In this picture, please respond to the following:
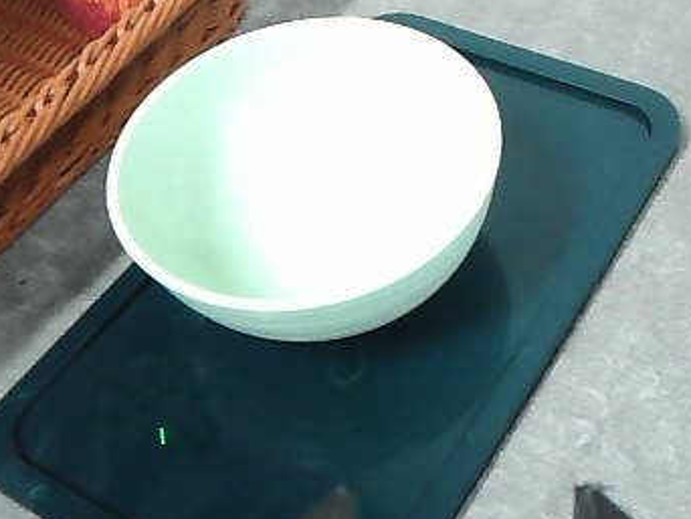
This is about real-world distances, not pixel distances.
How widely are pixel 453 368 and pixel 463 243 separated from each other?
0.169 ft

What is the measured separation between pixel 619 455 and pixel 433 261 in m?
0.090

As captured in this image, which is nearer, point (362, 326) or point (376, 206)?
point (362, 326)

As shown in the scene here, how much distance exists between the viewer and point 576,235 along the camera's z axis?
0.342 metres

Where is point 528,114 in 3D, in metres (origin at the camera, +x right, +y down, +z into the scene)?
(0.078, -0.062, 0.386)

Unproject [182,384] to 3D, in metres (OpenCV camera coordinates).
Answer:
(-0.057, 0.045, 0.334)

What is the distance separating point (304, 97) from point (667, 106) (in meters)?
0.148

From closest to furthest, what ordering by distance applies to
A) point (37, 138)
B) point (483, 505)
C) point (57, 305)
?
1. point (483, 505)
2. point (37, 138)
3. point (57, 305)

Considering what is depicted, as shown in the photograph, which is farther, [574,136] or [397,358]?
[574,136]

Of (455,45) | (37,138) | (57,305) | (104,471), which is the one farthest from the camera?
(455,45)

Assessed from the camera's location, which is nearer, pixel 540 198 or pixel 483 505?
pixel 483 505

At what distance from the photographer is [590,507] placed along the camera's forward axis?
11.4 cm

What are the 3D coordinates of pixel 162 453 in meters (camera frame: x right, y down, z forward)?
(-0.061, 0.066, 0.318)

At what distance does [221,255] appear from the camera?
1.114 feet

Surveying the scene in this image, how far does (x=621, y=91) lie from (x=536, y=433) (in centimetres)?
15.9

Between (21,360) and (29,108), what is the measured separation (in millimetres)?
92

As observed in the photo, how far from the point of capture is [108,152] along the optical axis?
41.9cm

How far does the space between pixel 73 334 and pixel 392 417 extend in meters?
0.125

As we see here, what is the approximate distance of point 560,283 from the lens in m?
0.329

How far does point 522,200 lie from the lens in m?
0.358

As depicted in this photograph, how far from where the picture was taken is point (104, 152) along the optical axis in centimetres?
41.5

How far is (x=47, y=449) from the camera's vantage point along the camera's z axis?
327 mm

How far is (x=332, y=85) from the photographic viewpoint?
0.355 m
